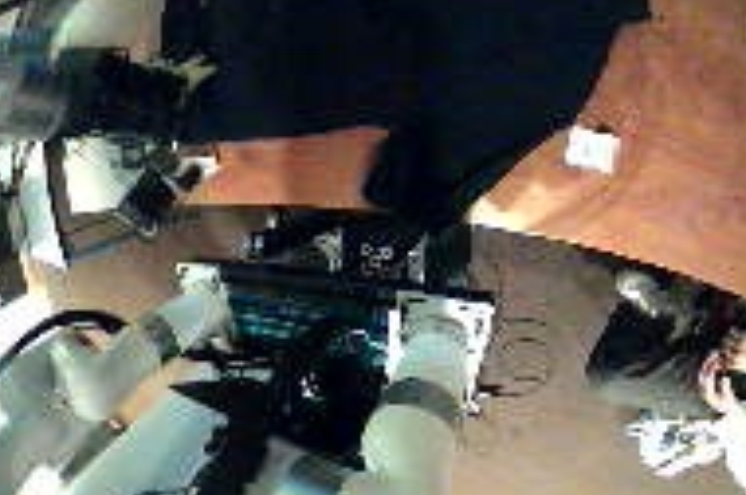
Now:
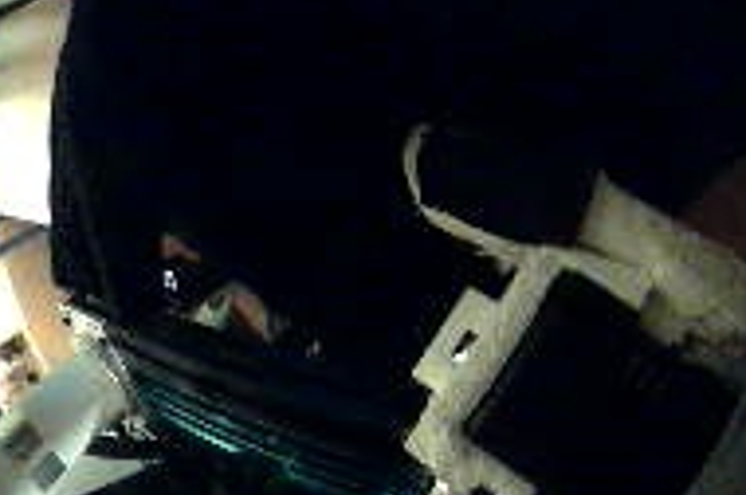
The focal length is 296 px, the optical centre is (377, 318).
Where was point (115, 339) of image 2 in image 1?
[225, 275]
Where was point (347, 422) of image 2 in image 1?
[349, 286]
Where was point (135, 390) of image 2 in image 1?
[230, 310]
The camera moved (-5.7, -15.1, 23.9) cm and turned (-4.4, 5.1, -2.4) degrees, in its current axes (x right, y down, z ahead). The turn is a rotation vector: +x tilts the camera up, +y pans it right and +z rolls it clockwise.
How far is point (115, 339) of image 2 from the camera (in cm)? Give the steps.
Match in image 1: (225, 275)
Lens distortion: too large to triangulate
Depth by eye ~ 23.4 cm
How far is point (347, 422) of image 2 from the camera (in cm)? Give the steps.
Match in image 1: (349, 286)
Lens distortion: small
Corrected for the turn = (349, 286) rotated by (4.4, -5.1, 2.4) degrees = (324, 260)
Disparity in y = 260 - 422 = -162 px
Pixels from centre = 260 - 318 = -58 px
Depth = (focal length * move down - pixels from centre * move ahead) / disparity = (296 * (-15.1) - (-58) * 23.9) / (-162) = (-4469.6 - (-1386.2)) / (-162) = -3083.4 / (-162) = 19.0 cm
